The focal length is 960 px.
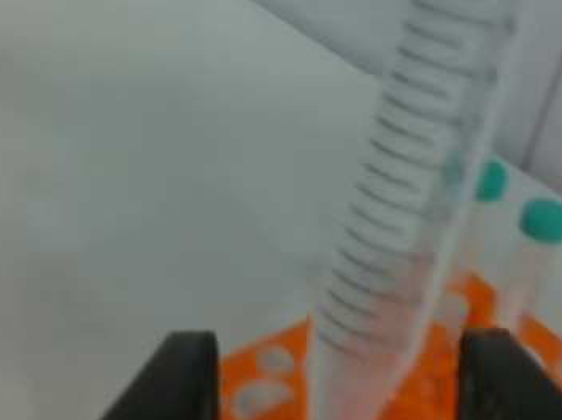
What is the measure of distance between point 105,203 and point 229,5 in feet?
1.03

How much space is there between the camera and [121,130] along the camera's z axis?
0.63m

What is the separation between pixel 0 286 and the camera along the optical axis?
19.40 inches

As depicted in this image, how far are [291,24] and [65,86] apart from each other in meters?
0.23

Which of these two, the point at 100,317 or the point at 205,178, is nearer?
the point at 100,317

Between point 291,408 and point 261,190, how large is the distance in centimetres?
22.8

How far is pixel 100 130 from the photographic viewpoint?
0.62 meters

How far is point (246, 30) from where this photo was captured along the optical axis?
0.79 metres

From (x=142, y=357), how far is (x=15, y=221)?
12.0cm

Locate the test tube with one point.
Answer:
(434, 86)

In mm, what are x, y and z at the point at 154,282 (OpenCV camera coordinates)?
(-66, 38, 516)

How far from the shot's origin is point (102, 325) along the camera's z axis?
0.48 metres

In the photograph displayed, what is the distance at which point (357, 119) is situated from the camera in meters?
0.70

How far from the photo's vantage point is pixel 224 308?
0.51 m

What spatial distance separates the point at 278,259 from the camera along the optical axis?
1.808 feet

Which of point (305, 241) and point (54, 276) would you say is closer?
point (54, 276)

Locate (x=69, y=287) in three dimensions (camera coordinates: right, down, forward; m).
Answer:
(-0.108, 0.039, 0.500)

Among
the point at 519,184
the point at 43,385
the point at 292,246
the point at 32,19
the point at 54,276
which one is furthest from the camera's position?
the point at 32,19
